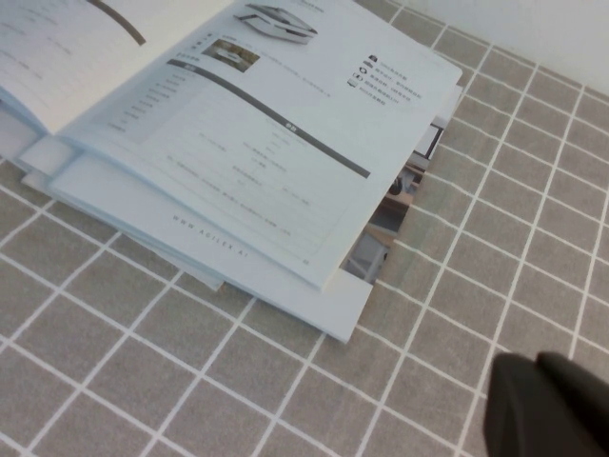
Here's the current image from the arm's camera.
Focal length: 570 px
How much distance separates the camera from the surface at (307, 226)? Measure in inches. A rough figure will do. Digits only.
15
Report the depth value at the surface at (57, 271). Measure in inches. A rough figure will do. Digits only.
14
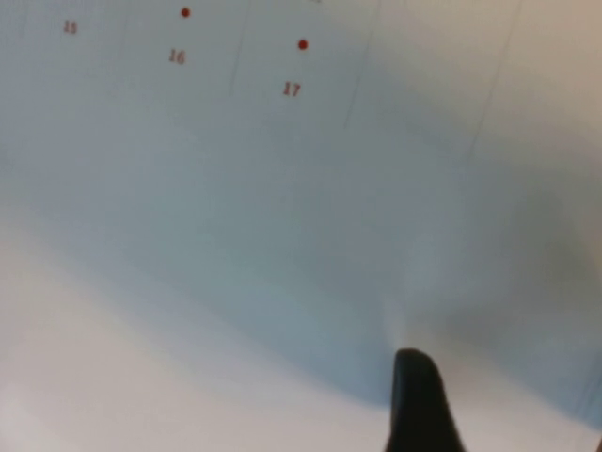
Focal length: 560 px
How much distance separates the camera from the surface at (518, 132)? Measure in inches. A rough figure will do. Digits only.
6
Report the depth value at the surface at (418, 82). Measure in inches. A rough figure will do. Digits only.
6
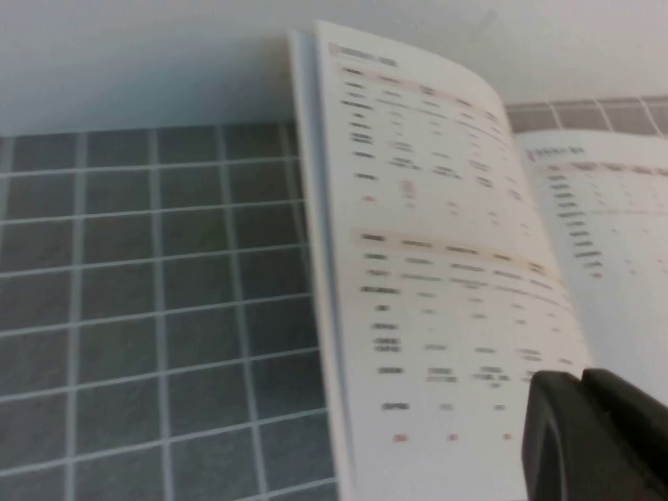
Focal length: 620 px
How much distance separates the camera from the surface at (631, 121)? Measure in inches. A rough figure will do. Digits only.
24
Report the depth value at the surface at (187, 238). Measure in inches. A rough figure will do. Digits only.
18
